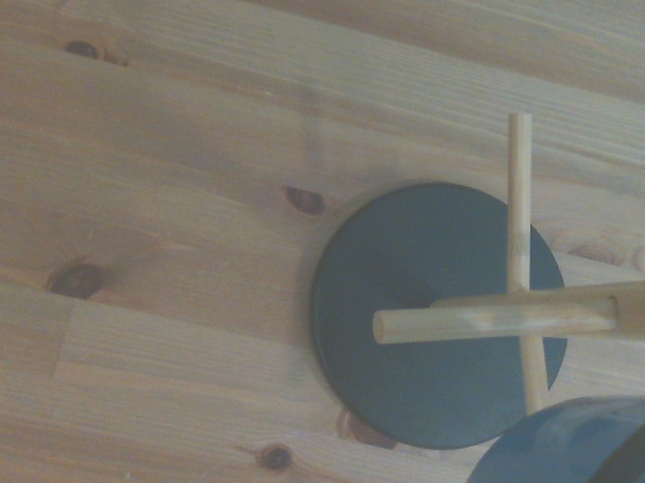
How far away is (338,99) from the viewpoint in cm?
46.8

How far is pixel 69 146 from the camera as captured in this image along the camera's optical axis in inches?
17.74

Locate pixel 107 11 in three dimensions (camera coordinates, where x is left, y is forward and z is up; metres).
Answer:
(0.128, 0.459, 0.138)

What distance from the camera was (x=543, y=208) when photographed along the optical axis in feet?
1.56

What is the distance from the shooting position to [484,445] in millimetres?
459

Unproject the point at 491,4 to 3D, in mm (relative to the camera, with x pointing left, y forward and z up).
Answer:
(-108, 483, 151)

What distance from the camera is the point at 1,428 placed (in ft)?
1.42

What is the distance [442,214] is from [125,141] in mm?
194

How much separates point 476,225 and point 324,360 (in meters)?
0.12

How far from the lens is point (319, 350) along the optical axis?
442mm

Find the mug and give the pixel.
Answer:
(602, 468)

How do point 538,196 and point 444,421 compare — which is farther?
point 538,196

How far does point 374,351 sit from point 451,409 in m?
0.06

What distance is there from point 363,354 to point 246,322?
0.235 ft

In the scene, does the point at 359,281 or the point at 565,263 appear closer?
the point at 359,281

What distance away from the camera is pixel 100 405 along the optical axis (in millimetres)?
440

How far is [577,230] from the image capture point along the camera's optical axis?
1.564ft
